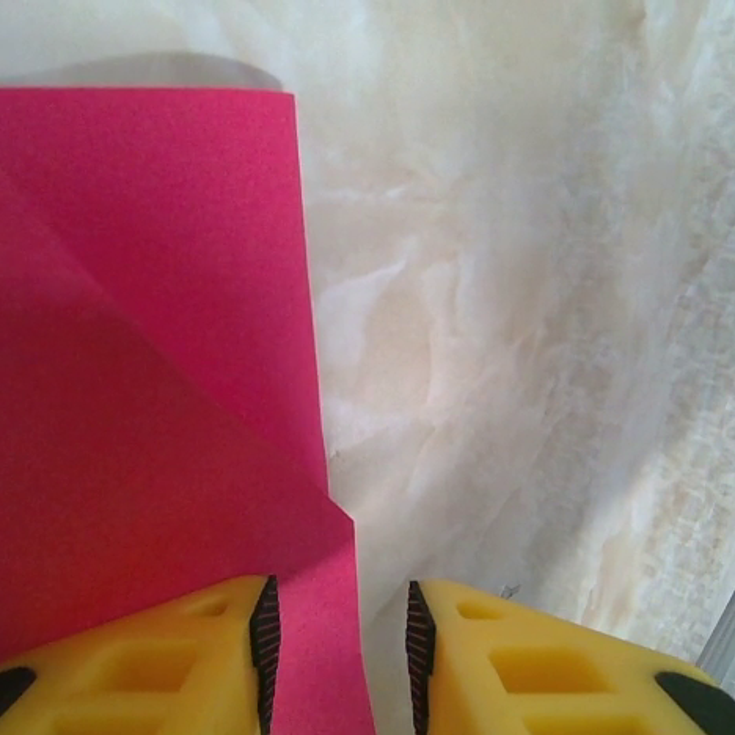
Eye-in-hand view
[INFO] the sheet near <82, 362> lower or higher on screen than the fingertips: higher
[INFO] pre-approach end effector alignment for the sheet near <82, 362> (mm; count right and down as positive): -29, -44
